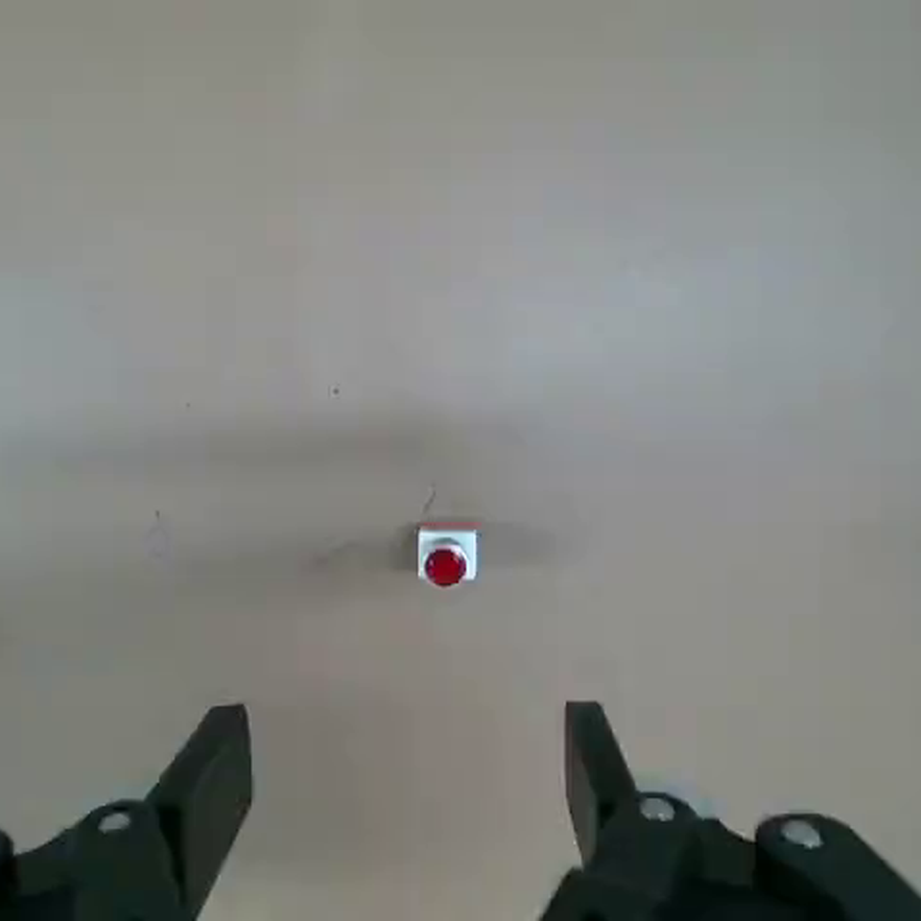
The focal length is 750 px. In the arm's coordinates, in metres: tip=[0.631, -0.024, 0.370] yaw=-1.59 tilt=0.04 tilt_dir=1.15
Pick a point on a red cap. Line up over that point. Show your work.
Red cap: at (446, 561)
Going straight down, the gripper lands at: (462, 489)
Error right in the image ~ -0.008 m
Error up in the image ~ -0.033 m
Image right, in the arm's axes = (cos(yaw), sin(yaw)) = (cos(-1.59), sin(-1.59)) = (-0.019, -1.000)
Image up, in the arm's axes = (-sin(yaw), cos(yaw)) = (1.000, -0.019)
Move = error right * image right + error up * image up = -0.008 * (-0.019, -1.000) + (-0.033) * (1.000, -0.019) = (-0.033, 0.009) m
New position = tip + move = (0.631, -0.024) + (-0.033, 0.009) = (0.598, -0.015) m
Length of the move = sqrt((-0.033)**2 + 0.009**2) = 0.034 m
Lined up before the move (within 0.02 m)? 0.034 >= 0.02, so no
